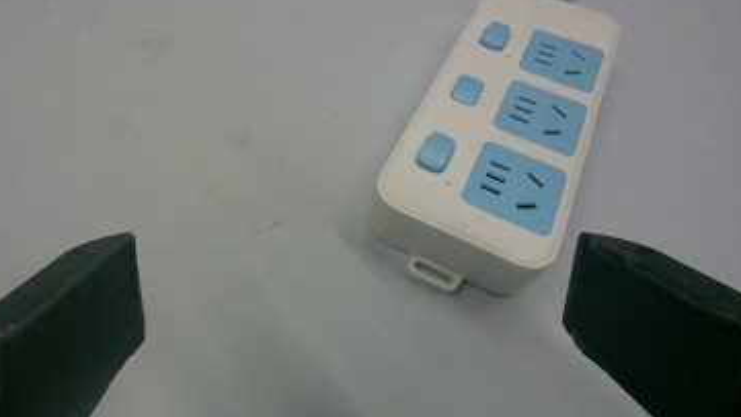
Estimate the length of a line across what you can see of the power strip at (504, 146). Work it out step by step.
Actual size ≈ 7.0 cm
Endpoints: (410, 119), (580, 168)
Size in the image = √((580 - 410)² + (168 - 119)²) = 177 px
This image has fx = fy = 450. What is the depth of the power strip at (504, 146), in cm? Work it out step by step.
Depth = focal length × actual size / size in the image = 450 × 7.0 / 177 = 17.8 cm
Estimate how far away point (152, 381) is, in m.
0.160
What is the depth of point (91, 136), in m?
0.217
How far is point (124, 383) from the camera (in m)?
0.159
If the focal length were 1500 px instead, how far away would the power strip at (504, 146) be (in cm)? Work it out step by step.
Depth = focal length × actual size / size in the image = 1500 × 7.0 / 177 = 59.3 cm
